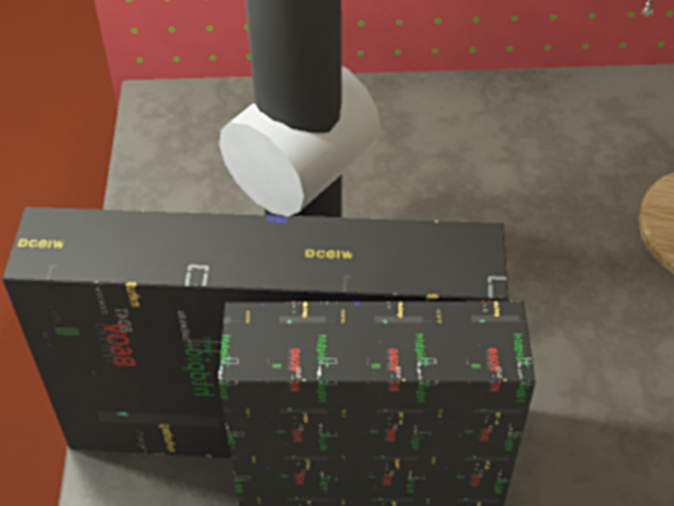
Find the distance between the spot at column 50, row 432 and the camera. 154.7 cm
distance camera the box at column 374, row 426 57.7 cm
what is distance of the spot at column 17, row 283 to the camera 61.2 cm
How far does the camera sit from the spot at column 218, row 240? 62.8 cm
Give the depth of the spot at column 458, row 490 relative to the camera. 63.3 cm
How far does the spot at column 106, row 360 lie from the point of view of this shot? 67.0 cm
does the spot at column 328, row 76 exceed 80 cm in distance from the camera no
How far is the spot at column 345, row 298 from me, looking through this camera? 60.7 cm
